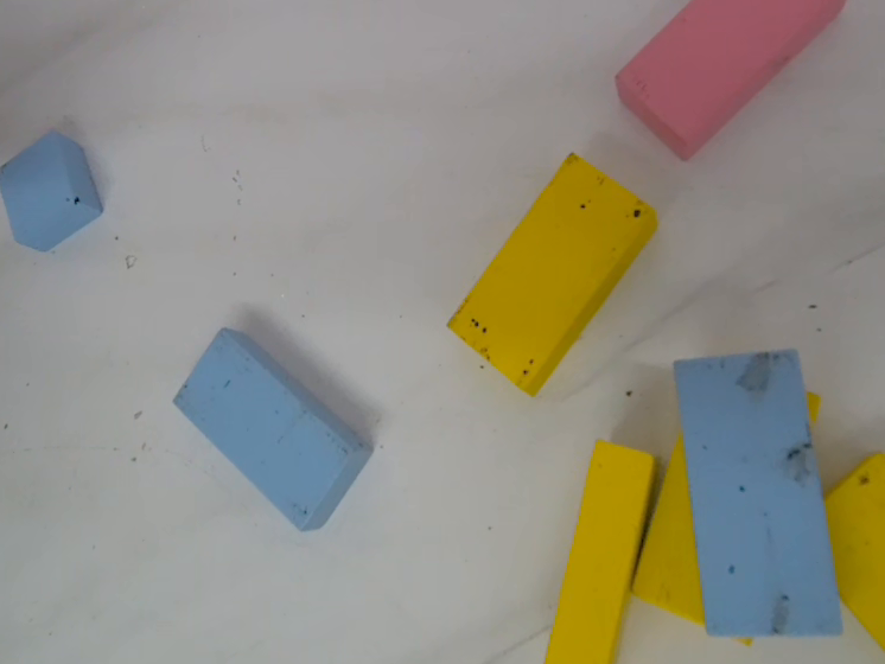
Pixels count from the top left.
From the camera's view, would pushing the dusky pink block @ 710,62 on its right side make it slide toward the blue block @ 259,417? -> Yes
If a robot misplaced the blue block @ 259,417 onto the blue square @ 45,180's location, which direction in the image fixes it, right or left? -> Right
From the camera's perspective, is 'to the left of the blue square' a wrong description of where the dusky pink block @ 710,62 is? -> Yes
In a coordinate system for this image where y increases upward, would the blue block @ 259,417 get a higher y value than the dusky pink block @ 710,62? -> No
